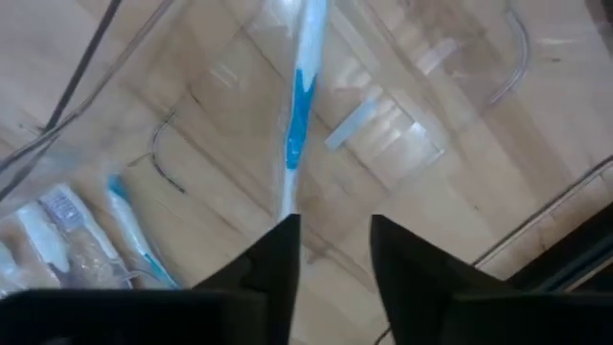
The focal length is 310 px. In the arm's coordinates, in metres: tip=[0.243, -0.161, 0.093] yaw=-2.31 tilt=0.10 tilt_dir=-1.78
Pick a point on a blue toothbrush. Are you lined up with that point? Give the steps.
Blue toothbrush: at (298, 114)
Spot straight below the gripper: (307, 154)
Offset right in the picture ≈ -0.006 m
Offset up in the picture ≈ 0.027 m
Picture right, in the arm's axes = (cos(yaw), sin(yaw)) = (cos(-2.31), sin(-2.31)) = (-0.674, -0.739)
Picture up, in the arm's axes = (-sin(yaw), cos(yaw)) = (0.739, -0.674)
Move = offset right × picture right + offset up × picture up = -0.006 × (-0.674, -0.739) + 0.027 × (0.739, -0.674) = (0.024, -0.014) m
Goal = tip + move = (0.243, -0.161) + (0.024, -0.014) = (0.267, -0.175) m
Distance to move = √(0.024² + (-0.014)²) = 0.028 m
Lined up (within 0.02 m)? 0.028 ≥ 0.02, so no
